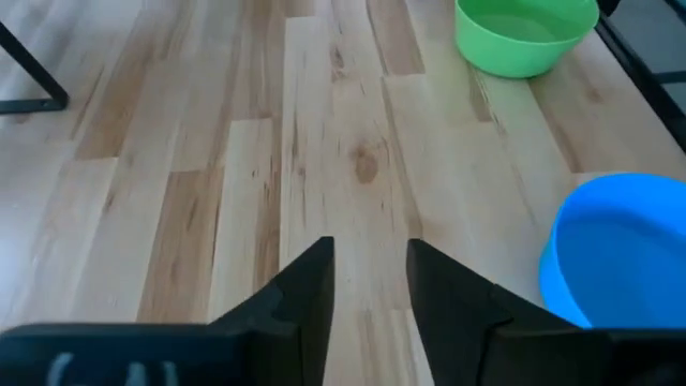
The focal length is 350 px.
* **the blue bowl at pixel (621, 252) from gripper fingertips:** 8.1 inches
